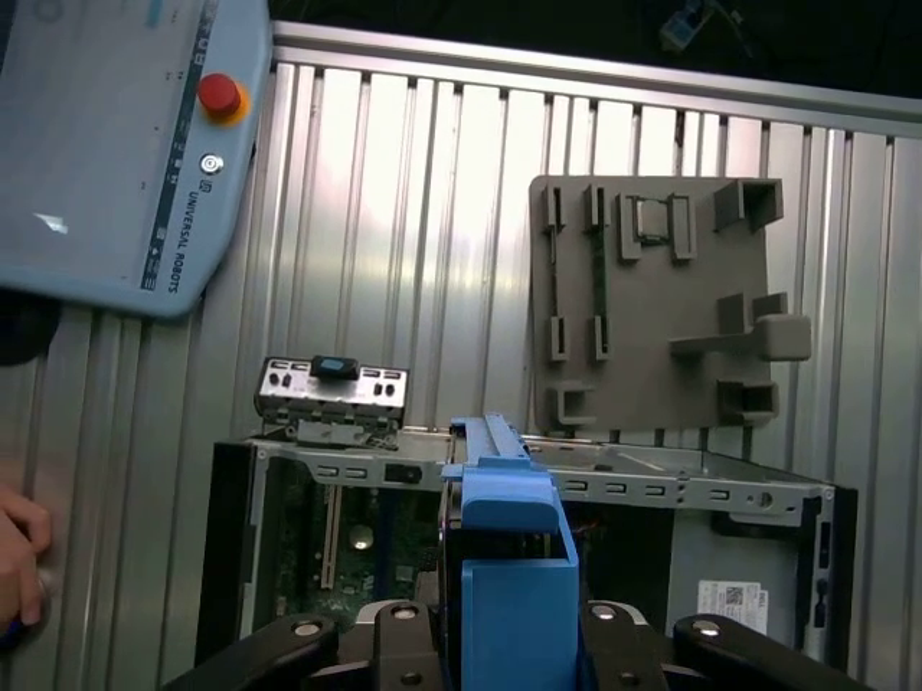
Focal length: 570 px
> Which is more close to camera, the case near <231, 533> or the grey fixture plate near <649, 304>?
case
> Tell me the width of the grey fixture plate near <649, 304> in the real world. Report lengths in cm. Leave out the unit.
20.5
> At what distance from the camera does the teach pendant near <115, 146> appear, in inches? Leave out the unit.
17.3
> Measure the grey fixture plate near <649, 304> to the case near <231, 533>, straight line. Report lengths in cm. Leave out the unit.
36.6
